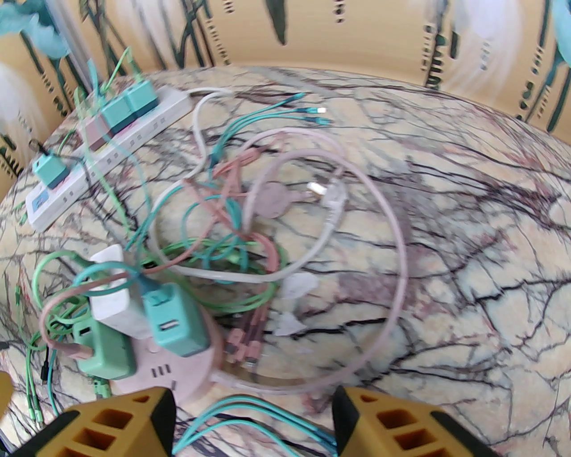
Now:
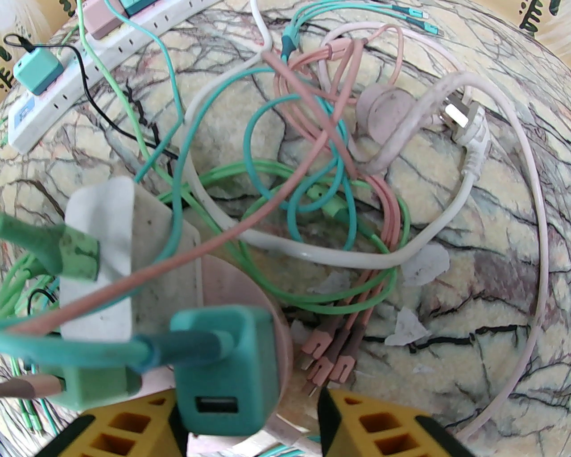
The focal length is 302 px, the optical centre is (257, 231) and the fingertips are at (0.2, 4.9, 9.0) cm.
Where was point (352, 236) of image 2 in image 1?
[243, 270]
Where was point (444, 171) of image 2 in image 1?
[314, 226]
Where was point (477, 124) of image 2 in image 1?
[332, 190]
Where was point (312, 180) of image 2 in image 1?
[220, 243]
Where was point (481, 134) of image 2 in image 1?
[337, 196]
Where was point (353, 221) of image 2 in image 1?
[244, 262]
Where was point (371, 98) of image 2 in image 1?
[255, 191]
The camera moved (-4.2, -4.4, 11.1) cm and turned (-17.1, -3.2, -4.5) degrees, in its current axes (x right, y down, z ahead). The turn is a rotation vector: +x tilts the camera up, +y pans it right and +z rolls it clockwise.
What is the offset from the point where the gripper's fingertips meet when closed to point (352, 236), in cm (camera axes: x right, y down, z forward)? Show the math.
In image 1: (243, 270)
Lens distortion: small
With the camera's turn undone = (243, 270) rotated by (17.1, 3.2, 4.5) degrees = (260, 179)
Shift in x = 260 − 352 = -92 px
Pixels from centre = 260 − 257 = 3 px
Depth = (focal length × move right − pixels from centre × move ahead) ÷ shift = (302 × (-4.2) − 3 × 11.1) ÷ (-92) = (-1268.4 − 33.3) ÷ (-92) = -1301.7 ÷ (-92) = 14.1 cm
Right of the camera ≈ 4.6 cm
Down from the camera ≈ 0.2 cm
From the fingertips = (right, down, depth) − fingertips = (4.6, 0.2, 14.1) − (0.2, 4.9, 9.0) = (4.4, -4.7, 5.1) cm
Between the fingers? no
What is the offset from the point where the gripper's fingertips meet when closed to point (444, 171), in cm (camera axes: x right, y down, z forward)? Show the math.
In image 1: (314, 226)
Lens distortion: too large to triangulate
Depth ≈ 15.2 cm
Right of the camera ≈ 11.4 cm
Down from the camera ≈ -3.7 cm
From the fingertips = (right, down, depth) − fingertips = (11.4, -3.7, 15.2) − (0.2, 4.9, 9.0) = (11.2, -8.6, 6.2) cm
Between the fingers? no
